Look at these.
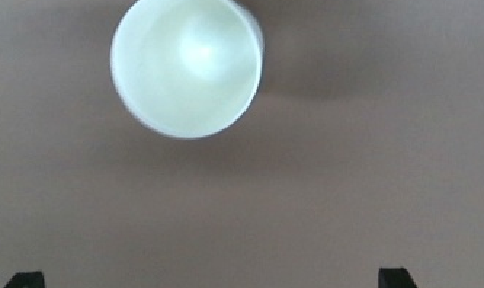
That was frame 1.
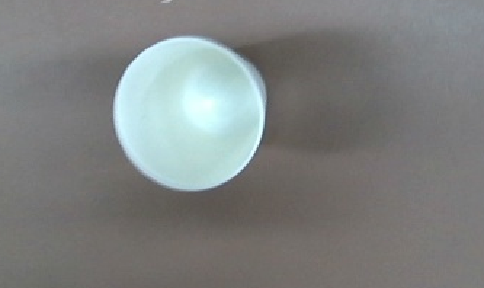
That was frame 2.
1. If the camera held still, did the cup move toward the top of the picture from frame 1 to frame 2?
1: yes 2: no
2: no
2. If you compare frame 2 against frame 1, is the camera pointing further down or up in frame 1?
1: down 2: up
1: down
